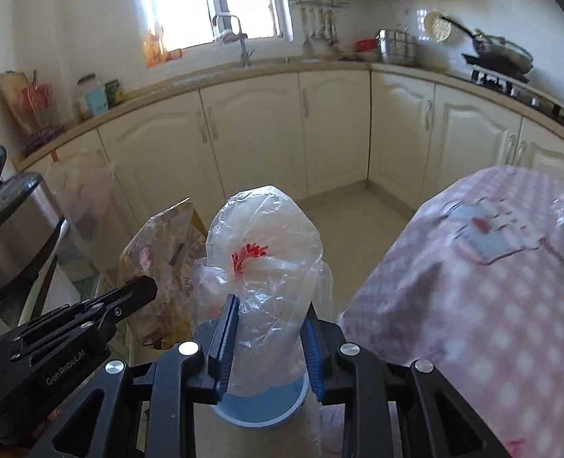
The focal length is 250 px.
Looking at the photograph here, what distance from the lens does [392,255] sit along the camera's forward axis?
0.990 ft

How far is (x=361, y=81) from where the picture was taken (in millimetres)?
1069

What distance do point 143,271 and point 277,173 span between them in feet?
3.605

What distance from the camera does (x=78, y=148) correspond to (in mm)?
691

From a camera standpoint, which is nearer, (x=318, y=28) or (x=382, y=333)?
(x=382, y=333)

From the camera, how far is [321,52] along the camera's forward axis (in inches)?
55.98

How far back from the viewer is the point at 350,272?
1034 millimetres

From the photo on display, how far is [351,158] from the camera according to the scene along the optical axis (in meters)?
1.322

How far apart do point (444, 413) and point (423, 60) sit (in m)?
1.814

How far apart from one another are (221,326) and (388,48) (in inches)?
66.38

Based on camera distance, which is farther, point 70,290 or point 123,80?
point 123,80

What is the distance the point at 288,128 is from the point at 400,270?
0.949m

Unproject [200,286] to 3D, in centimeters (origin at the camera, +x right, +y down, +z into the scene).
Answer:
(-4.1, 2.9, 11.9)

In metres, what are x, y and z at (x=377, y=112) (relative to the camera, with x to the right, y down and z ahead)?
(0.515, -0.620, 1.158)

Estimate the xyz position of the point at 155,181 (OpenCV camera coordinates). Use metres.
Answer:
(-0.526, -0.202, 0.938)

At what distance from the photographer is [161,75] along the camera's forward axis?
3.702ft

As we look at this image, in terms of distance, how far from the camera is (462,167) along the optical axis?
2.692ft

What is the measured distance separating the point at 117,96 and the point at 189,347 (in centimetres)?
147.7

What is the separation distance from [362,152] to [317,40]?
0.894 m

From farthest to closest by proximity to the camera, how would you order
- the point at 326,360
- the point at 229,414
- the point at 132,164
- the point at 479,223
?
the point at 132,164, the point at 229,414, the point at 479,223, the point at 326,360

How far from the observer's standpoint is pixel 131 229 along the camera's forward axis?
0.997 meters

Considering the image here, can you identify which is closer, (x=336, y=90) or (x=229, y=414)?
(x=229, y=414)

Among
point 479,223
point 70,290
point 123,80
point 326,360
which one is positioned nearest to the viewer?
point 326,360
